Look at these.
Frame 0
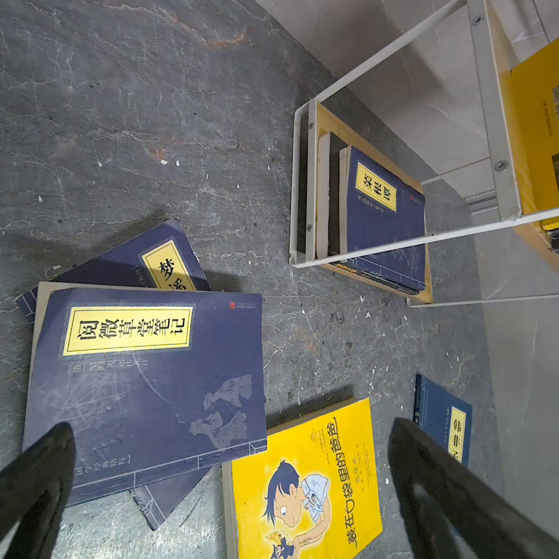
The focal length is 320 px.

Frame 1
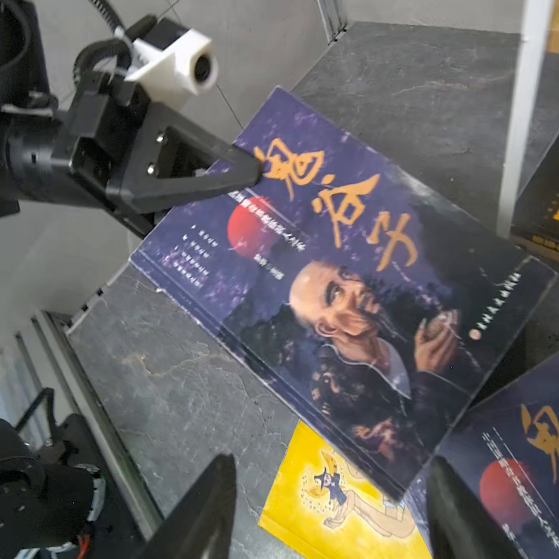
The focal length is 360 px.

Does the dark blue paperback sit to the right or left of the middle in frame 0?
left

